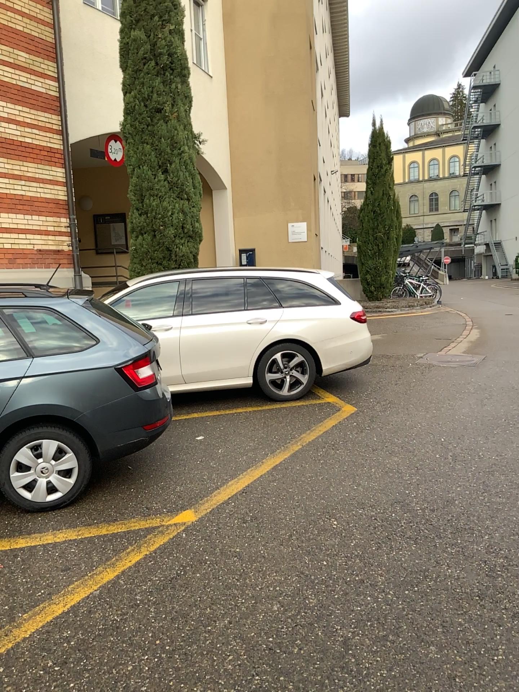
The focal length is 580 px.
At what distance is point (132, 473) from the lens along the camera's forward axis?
173 inches

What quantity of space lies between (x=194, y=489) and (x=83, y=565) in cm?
108

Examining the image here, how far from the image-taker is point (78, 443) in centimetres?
380

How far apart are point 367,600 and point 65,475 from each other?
6.98 ft

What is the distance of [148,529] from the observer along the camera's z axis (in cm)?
348

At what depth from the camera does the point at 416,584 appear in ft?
9.22

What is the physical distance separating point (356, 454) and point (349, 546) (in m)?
1.41

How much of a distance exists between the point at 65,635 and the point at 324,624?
45.1 inches

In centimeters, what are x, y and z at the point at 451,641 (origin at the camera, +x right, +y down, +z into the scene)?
(81, 127, 241)

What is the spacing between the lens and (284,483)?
4.07 meters

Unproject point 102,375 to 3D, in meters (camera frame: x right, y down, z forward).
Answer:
(-1.04, 0.25, 3.84)

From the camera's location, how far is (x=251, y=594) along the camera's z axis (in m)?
2.78

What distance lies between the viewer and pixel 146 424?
4113 mm

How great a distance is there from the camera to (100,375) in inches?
151

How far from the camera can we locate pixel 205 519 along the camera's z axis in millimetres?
3594

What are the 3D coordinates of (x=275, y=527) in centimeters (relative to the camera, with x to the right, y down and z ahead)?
(10, 113, 345)

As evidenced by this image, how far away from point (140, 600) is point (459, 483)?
229 cm
